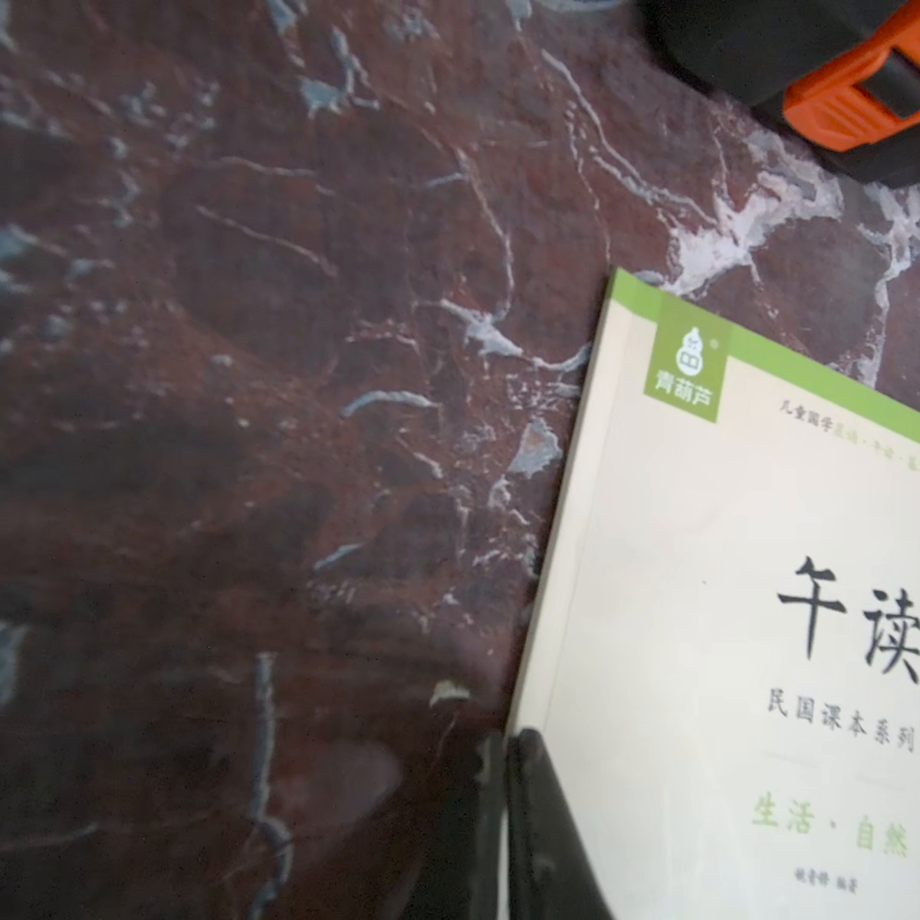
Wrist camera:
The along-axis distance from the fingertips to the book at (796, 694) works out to 2.6cm.
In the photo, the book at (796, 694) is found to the right of the gripper.
